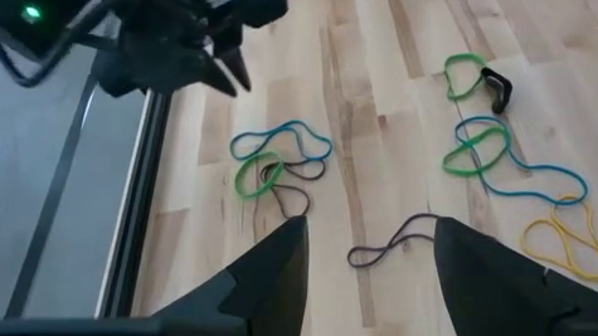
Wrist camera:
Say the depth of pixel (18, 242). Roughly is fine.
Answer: Approx. 187 cm
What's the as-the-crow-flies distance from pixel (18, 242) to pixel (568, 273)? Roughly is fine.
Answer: Approx. 213 cm
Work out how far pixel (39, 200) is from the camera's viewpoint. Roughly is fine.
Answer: Approx. 197 cm
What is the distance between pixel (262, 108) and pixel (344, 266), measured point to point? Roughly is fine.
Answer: Approx. 23 cm
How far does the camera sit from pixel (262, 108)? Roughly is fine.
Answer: Approx. 51 cm
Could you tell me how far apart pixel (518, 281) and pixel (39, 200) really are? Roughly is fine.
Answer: Approx. 227 cm
